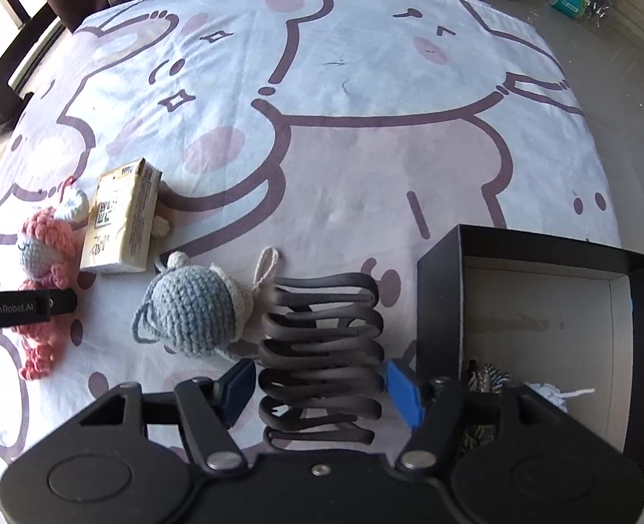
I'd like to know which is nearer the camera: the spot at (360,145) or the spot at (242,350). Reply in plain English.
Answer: The spot at (242,350) is nearer the lens.
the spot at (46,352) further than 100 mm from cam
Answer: yes
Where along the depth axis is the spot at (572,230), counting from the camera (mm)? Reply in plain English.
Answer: Approximately 228 mm.
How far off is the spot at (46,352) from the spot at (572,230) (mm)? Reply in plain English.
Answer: Approximately 443 mm.
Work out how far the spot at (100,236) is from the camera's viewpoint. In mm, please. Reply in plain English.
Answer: Estimated at 187 mm.
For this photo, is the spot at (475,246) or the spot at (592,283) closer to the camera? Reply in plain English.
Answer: It's the spot at (475,246).
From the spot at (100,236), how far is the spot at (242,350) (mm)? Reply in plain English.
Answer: About 124 mm, straight-line.
